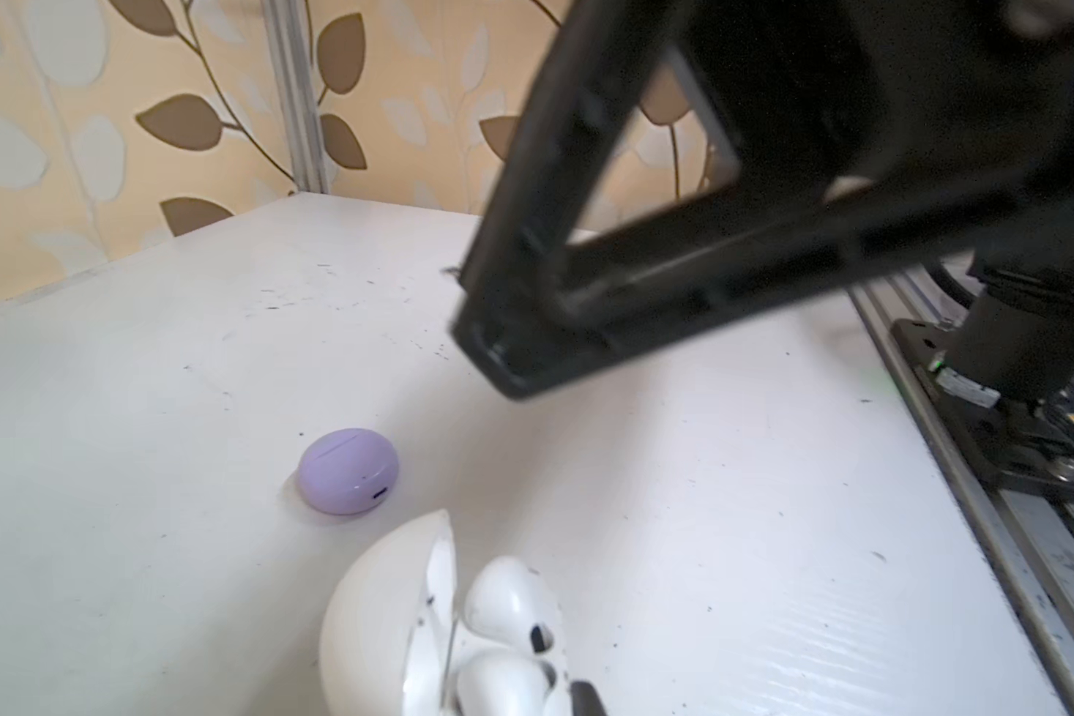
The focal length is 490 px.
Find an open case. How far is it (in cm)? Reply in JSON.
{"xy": [383, 655], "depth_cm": 6.8}
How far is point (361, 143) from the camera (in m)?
0.721
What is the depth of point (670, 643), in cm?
19.7
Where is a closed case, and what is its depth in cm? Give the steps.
Pixel: (349, 471)
Endpoints: (296, 471), (399, 471)
Size in pixels = 399 - 296 = 103 px
Real size ≈ 5.0 cm
Depth = focal length × real size / size in pixels = 490 × 5.0 / 103 = 23.8 cm
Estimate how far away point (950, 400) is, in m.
0.319
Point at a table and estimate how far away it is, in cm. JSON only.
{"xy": [33, 524], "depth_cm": 23.3}
